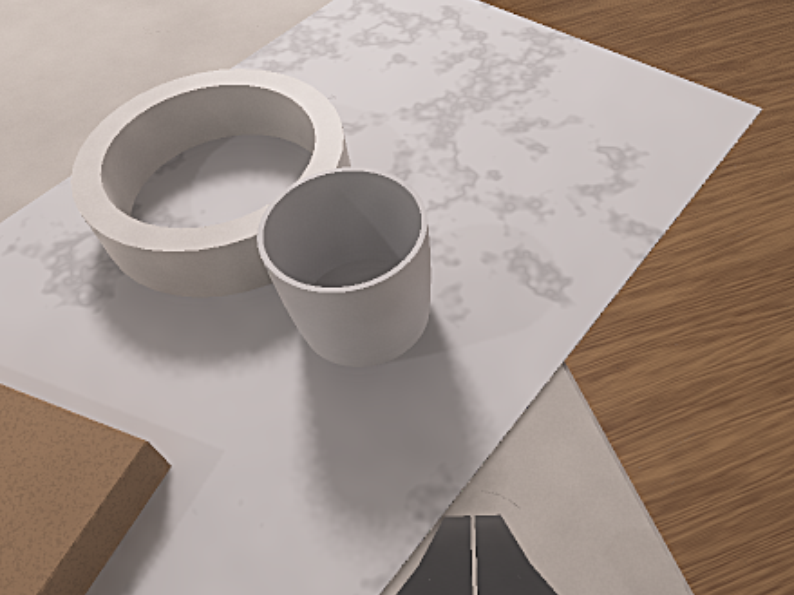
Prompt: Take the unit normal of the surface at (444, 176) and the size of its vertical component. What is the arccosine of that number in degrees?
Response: 0°

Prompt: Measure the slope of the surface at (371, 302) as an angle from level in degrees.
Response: 89°

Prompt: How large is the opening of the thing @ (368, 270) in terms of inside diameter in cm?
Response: 4.6 centimeters

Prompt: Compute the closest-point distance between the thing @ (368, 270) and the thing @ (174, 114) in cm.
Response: 0.8 centimeters

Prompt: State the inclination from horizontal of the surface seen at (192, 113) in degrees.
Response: 90°

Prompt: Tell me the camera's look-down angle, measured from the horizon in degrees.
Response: 52°

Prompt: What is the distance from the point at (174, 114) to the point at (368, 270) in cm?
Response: 10.8 centimeters

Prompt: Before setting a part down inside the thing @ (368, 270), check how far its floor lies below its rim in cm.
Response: 3.9 centimeters

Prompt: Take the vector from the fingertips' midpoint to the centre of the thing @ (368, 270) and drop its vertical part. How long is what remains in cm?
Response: 9.6 centimeters

